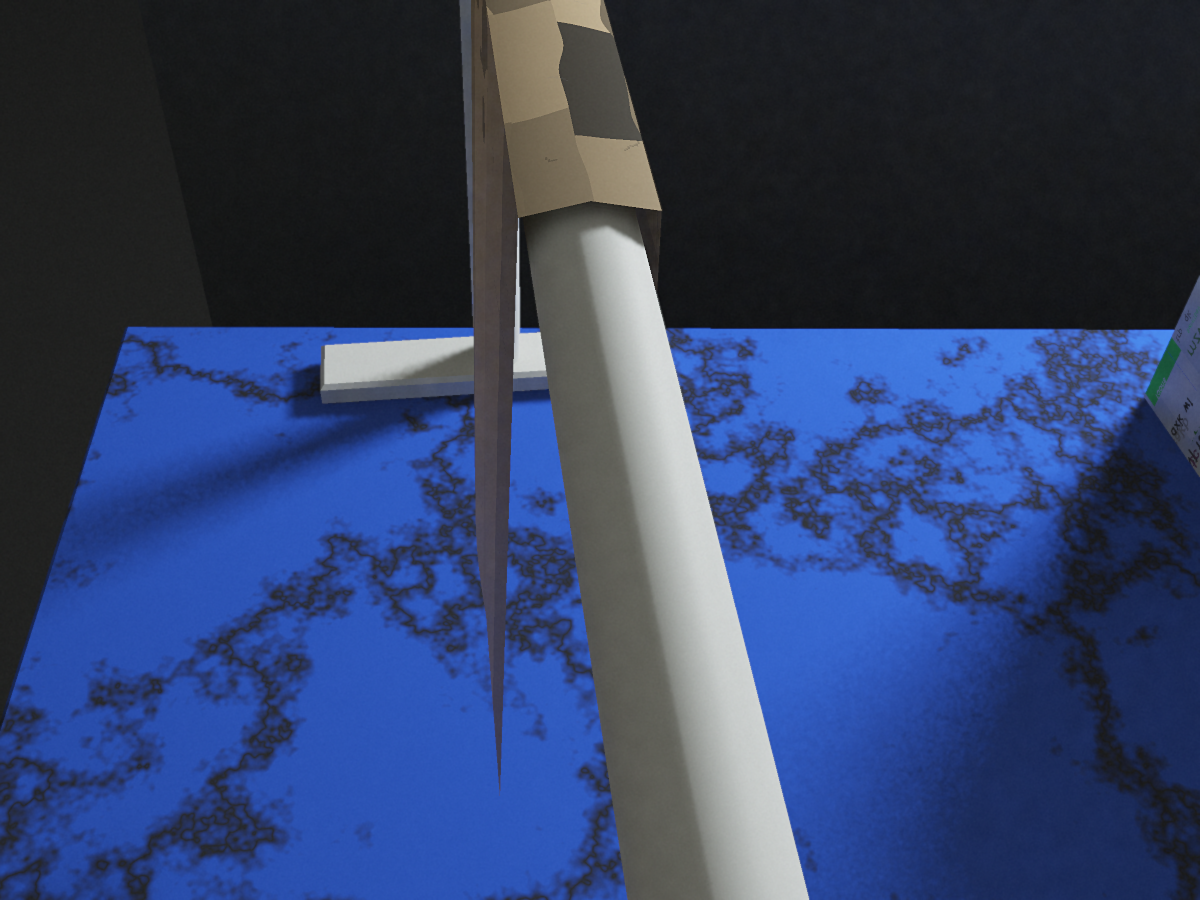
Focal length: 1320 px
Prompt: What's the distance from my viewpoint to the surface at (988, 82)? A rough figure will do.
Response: That's 739 mm.

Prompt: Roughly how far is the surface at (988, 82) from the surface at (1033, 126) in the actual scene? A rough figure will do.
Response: Around 44 mm.

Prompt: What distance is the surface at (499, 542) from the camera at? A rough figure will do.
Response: 316 mm or so.

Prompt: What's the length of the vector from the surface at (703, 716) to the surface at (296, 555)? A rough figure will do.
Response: I get 401 mm.

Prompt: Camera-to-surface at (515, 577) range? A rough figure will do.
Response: It's about 532 mm away.

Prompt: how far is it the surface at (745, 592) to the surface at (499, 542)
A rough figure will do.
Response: About 233 mm, straight-line.

